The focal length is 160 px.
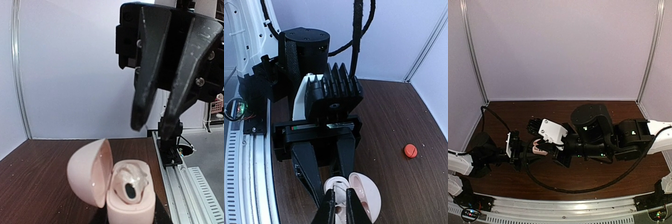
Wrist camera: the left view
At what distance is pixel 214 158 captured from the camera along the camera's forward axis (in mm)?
460

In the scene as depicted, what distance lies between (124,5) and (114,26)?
652mm

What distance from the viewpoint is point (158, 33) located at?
0.241 ft

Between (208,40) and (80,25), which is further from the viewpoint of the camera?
(80,25)

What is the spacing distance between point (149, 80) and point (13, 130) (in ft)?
2.96

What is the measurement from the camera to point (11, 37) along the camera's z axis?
71.6 centimetres

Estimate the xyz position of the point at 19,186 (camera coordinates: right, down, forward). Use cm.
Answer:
(-31.9, 24.5, 42.7)

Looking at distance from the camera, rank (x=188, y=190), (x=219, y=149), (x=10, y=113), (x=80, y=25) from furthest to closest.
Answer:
(x=10, y=113) > (x=80, y=25) > (x=219, y=149) > (x=188, y=190)

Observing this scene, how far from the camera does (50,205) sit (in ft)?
1.16

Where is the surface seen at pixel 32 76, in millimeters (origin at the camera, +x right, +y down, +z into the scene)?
(-447, -199, 790)

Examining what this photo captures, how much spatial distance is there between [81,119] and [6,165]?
17.37 inches

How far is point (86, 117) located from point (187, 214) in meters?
0.64

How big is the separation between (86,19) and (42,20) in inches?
10.35

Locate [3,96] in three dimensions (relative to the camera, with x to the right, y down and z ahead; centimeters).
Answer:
(-57.5, -8.5, 69.1)

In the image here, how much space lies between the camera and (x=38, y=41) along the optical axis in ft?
2.41

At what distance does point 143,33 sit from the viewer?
0.08 meters

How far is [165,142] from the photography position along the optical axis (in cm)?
54.7

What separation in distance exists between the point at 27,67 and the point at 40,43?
15.3 centimetres

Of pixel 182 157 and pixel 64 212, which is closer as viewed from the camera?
pixel 64 212

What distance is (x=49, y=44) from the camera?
2.403 feet

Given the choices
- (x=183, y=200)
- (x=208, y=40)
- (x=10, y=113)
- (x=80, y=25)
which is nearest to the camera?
(x=208, y=40)

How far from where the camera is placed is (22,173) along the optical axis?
1.650 ft

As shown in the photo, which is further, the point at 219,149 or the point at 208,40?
the point at 219,149
